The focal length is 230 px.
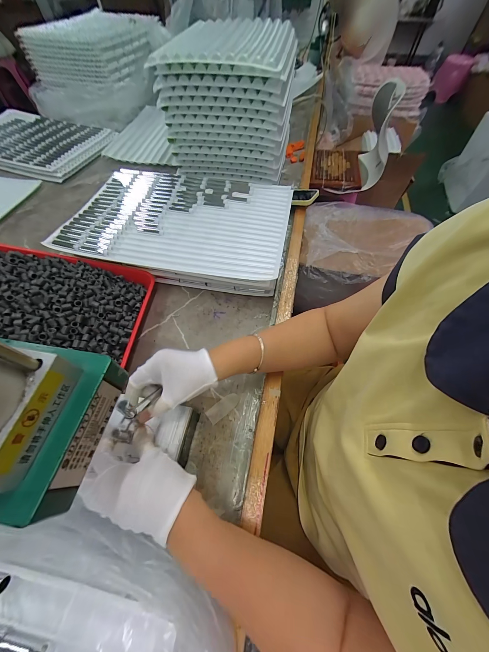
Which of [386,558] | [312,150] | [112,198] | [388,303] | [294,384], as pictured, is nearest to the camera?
[386,558]

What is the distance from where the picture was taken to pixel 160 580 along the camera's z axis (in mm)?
245

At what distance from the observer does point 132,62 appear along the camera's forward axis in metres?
0.91

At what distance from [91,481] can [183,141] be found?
78.3 cm

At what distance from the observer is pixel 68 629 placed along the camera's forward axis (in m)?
0.23

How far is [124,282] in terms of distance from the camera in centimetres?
50.7

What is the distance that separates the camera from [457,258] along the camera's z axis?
0.19 meters

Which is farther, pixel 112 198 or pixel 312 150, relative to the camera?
pixel 312 150

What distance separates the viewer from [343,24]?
1.22 meters

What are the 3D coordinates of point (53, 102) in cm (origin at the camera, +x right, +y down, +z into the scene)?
(-74.8, -87.2, 91.5)

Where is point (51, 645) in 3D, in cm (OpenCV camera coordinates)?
(-18.7, 31.0, 22.7)

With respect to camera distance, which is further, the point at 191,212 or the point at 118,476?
the point at 191,212

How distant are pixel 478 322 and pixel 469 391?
0.158 feet

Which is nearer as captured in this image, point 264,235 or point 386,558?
point 386,558

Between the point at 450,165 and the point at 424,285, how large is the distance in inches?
99.55

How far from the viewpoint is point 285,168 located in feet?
2.71

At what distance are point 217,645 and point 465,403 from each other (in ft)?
0.99

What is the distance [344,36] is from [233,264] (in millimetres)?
1812

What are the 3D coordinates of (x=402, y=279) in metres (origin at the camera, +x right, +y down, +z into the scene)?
(0.155, -0.046, 0.230)

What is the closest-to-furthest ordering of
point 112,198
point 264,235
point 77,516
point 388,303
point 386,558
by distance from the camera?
1. point 386,558
2. point 388,303
3. point 77,516
4. point 264,235
5. point 112,198

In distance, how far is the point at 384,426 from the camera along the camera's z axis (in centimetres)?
20.8

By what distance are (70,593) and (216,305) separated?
438mm

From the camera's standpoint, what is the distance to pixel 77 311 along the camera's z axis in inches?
16.83
